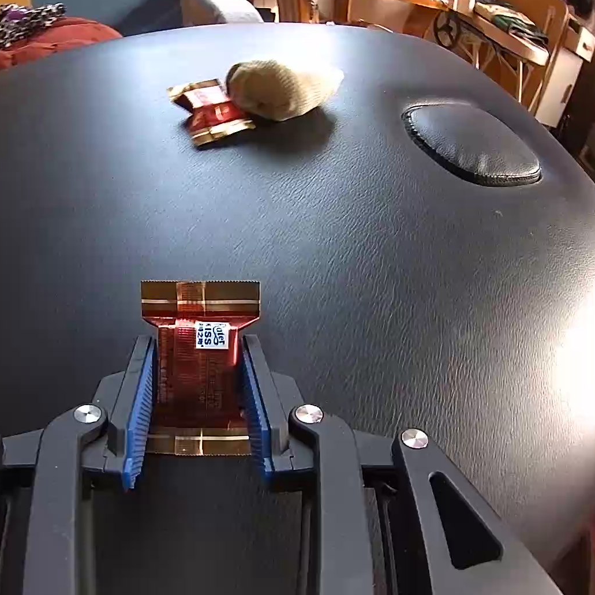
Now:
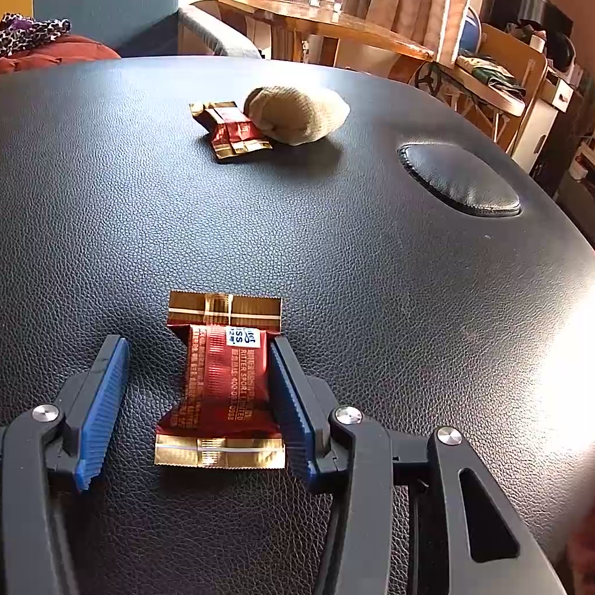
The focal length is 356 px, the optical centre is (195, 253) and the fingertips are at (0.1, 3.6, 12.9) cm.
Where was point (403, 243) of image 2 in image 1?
[398, 224]
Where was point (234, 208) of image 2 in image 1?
[211, 199]
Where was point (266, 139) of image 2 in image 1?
[250, 118]
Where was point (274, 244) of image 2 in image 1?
[251, 236]
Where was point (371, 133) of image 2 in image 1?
[369, 100]
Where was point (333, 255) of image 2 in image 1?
[316, 244]
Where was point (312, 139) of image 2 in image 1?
[299, 114]
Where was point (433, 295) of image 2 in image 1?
[428, 285]
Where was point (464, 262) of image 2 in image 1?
[468, 244]
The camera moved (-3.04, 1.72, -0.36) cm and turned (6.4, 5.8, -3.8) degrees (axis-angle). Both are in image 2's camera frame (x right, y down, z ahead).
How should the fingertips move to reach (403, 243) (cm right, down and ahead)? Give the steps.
In image 1: (398, 224)
Lens distortion: too large to triangulate
Depth by eye ≈ 18.1 cm
Right of the camera ≈ 12.1 cm
Down from the camera ≈ -0.6 cm
From the fingertips = (right, down, depth) - fingertips = (12.1, -0.6, 18.1) - (0.1, 3.6, 12.9) = (12.0, -4.2, 5.2) cm
Between the fingers? no
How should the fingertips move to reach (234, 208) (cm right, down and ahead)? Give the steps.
In image 1: (211, 199)
Lens distortion: small
With the camera's turn undone = (211, 199) rotated by (-6.4, -5.8, 3.8) degrees = (177, 239)
Parallax in x = 177 - 234 = -57 px
Pixels from centre = 177 - 195 = -18 px
Depth = (focal length × move right - pixels from centre × move ahead) / parallax = (356 × (-3.04) - (-18) × (-0.36)) / (-57) = (-1082.24 - 6.48) / (-57) = -1088.72 / (-57) = 19.1 cm
Right of the camera = (x - centre x) × depth / focal length = (234 - 195) × 19.1 / 356 = 2.1 cm
Down from the camera = (y - centre y) × depth / focal length = (208 - 253) × 19.1 / 356 = -2.4 cm
From the fingertips = (right, down, depth) - fingertips = (2.1, -2.4, 19.1) - (0.1, 3.6, 12.9) = (2.0, -6.0, 6.2) cm
Between the fingers? no
